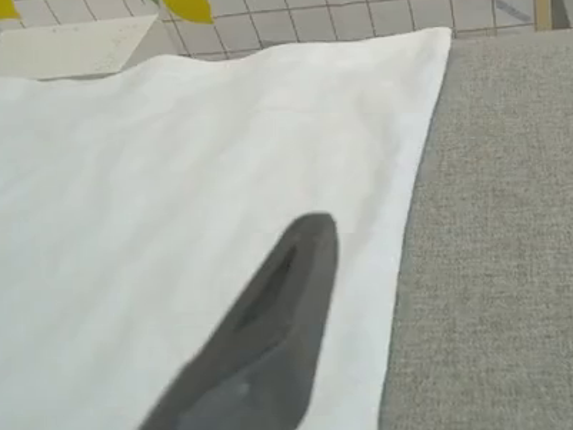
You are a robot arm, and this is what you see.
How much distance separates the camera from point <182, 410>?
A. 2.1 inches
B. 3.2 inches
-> B
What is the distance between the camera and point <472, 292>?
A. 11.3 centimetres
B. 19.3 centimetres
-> B
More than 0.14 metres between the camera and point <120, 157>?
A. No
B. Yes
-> B
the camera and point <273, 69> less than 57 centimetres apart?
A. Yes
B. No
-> A
